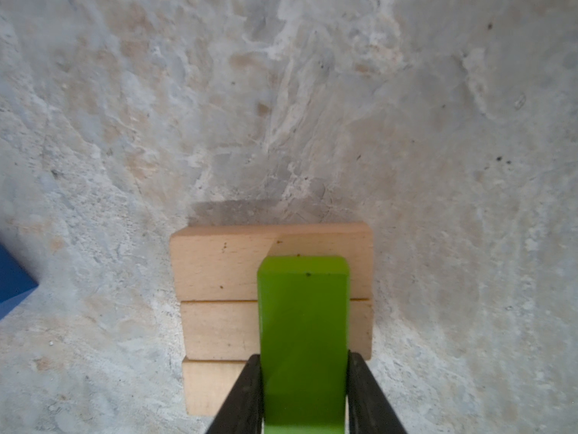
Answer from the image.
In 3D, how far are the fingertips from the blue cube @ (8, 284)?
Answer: ~12.6 centimetres.
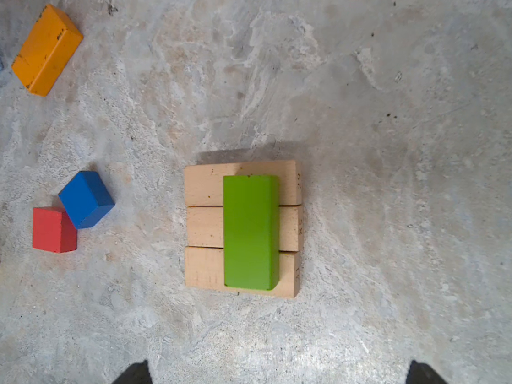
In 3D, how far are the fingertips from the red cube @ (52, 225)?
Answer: ~22.6 centimetres.
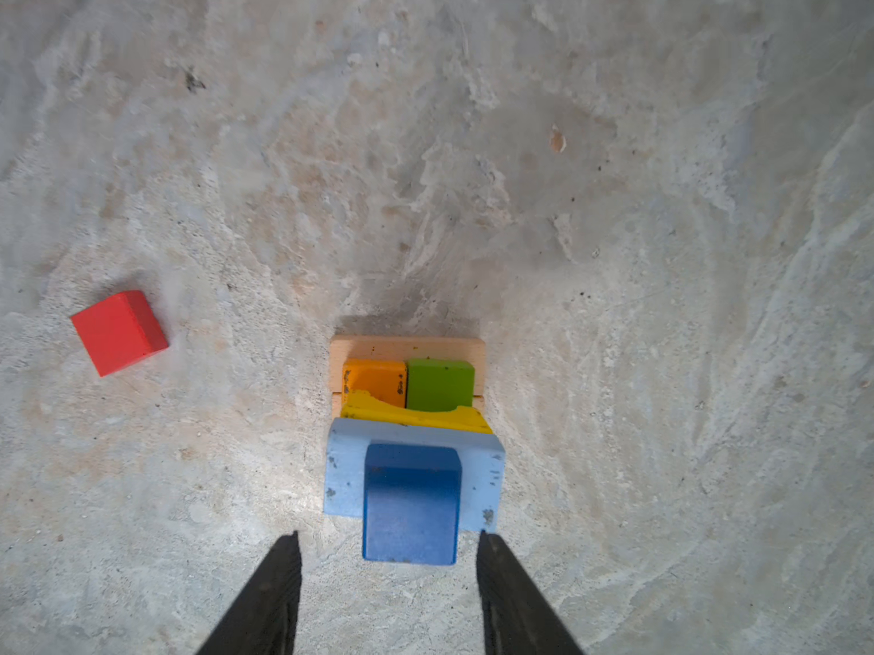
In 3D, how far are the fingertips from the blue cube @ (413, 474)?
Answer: ~2.5 centimetres.
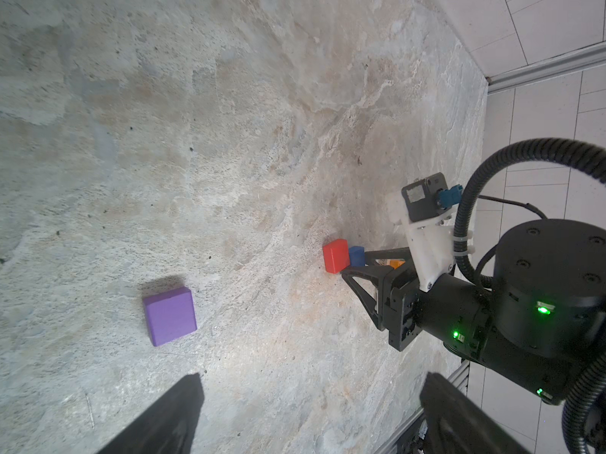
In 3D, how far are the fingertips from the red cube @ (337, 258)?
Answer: ~20.6 centimetres.
